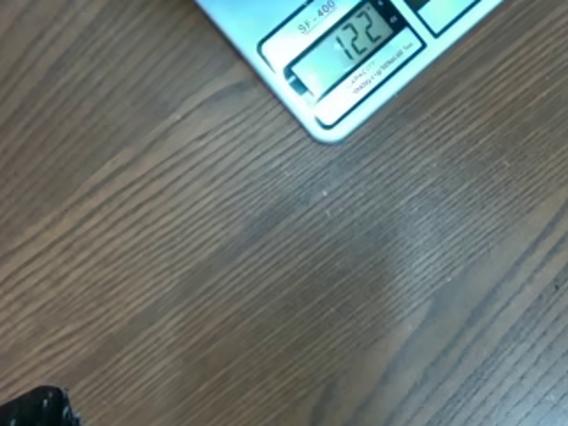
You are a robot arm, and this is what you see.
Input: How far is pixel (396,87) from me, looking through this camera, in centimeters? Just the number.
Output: 28.7
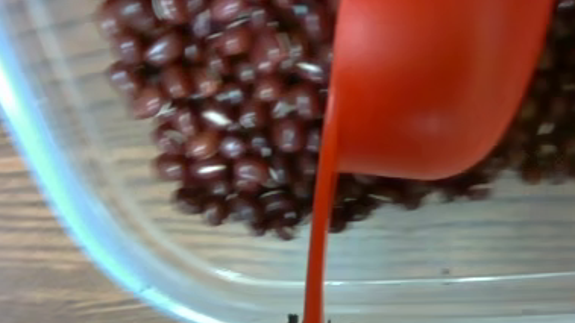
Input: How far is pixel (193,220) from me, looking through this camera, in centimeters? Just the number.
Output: 19.0
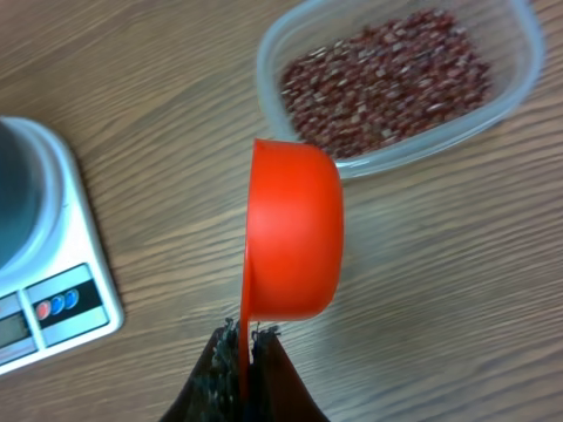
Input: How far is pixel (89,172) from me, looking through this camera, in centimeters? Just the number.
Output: 33.7
